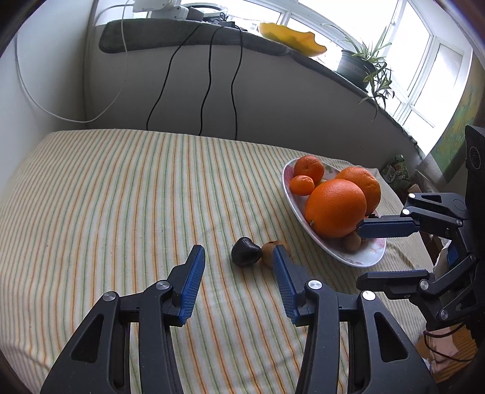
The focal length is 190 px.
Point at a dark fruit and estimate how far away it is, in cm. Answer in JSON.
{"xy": [245, 251], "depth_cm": 15.2}
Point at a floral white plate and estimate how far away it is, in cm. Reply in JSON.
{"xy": [368, 256], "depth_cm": 17.8}
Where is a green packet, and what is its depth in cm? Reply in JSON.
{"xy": [396, 174], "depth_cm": 65.6}
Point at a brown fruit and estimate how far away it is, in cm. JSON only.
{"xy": [351, 240], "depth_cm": 18.4}
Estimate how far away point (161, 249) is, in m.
0.147
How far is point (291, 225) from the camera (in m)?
0.212
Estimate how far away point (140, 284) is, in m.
0.120
